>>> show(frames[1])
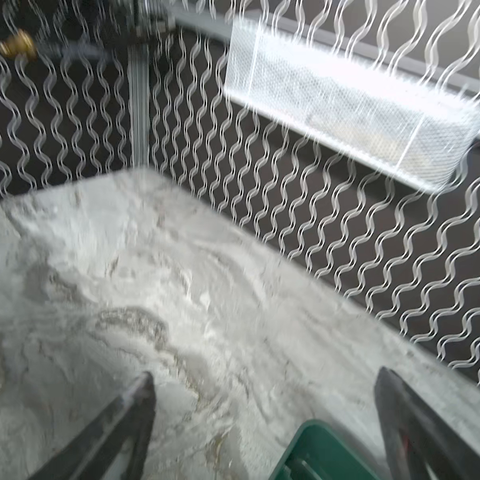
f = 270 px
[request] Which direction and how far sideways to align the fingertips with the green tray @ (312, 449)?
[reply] Right 5.8 centimeters.
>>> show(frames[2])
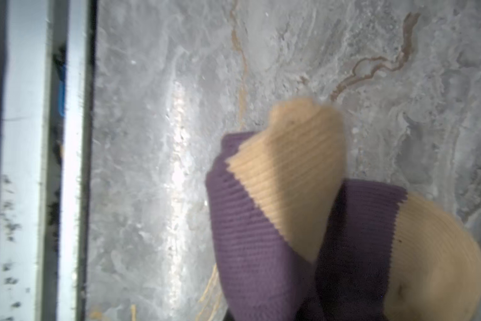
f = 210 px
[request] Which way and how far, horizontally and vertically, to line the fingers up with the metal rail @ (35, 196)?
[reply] Left 11.1 centimeters; up 3.5 centimeters.
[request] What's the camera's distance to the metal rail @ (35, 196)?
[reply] 10.5 centimeters.
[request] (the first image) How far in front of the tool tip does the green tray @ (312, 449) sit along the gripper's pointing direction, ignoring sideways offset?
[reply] 12.4 centimeters.
